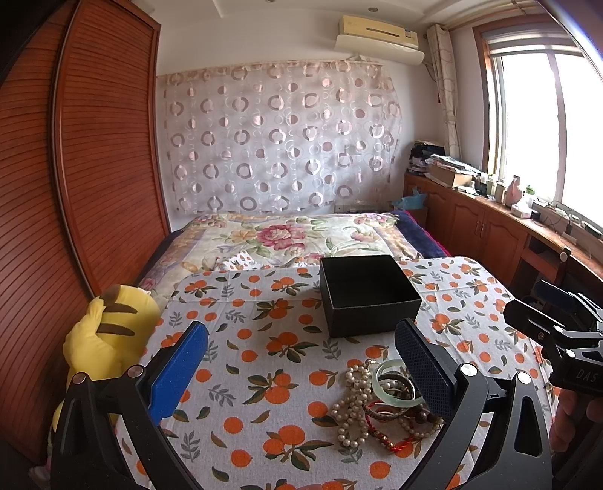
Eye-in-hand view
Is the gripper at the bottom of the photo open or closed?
The gripper is open.
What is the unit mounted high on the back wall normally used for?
It is normally used for cooling or heating the air in the room.
Assess if the open black box at [365, 294] is at a larger distance from the camera than the flowered bedspread at [286, 237].
nope
From this vantage point, how far off is pixel [364, 377] in cm?
23.5 cm
Please tell me the depth of pixel [386, 112] as seen from the camera. (in cm)
182.1 cm
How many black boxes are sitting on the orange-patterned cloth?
One
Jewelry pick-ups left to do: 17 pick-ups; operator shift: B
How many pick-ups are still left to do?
There are 17 pick-ups left to do.
